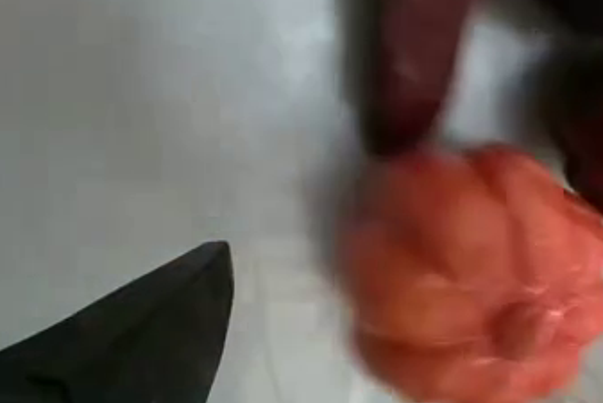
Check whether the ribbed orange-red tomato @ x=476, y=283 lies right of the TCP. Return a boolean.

true

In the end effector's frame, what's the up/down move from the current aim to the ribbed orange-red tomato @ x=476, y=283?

down by 1.9 cm

